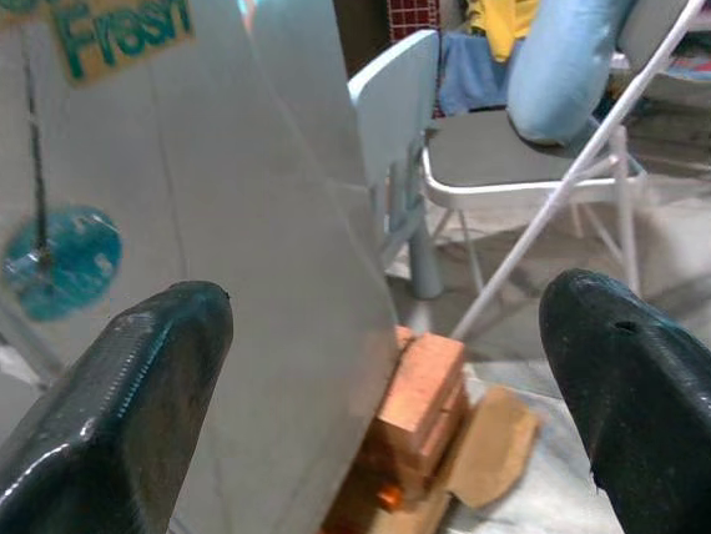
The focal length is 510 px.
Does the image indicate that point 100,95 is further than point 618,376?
Yes

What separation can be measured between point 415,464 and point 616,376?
808 millimetres

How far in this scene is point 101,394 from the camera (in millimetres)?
61

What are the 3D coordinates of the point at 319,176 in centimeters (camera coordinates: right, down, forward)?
(-4.0, -10.1, 56.9)

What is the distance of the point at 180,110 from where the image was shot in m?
0.373

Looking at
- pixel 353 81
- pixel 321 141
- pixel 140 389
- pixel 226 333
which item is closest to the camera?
pixel 140 389

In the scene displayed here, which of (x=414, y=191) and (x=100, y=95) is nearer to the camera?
(x=100, y=95)

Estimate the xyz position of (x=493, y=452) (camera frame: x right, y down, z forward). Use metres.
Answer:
(0.237, 0.319, 0.865)

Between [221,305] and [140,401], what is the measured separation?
0.034 m

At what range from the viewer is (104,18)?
1.020 feet

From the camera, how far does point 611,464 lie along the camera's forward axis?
0.077m

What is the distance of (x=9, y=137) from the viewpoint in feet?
0.892

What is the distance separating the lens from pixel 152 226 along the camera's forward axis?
1.184 feet

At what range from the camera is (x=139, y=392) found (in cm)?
6.3

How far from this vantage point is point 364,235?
2.300ft

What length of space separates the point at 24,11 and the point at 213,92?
0.146m

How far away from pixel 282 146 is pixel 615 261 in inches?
41.22

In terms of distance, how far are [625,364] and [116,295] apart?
1.097ft

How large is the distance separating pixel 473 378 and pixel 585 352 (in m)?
1.010

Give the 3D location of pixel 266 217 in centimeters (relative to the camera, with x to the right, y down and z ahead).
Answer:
(-8.5, -4.7, 48.4)

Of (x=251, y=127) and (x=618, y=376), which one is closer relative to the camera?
(x=618, y=376)

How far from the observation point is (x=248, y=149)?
1.473 feet

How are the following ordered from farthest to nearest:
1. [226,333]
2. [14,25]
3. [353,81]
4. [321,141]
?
[353,81], [321,141], [14,25], [226,333]
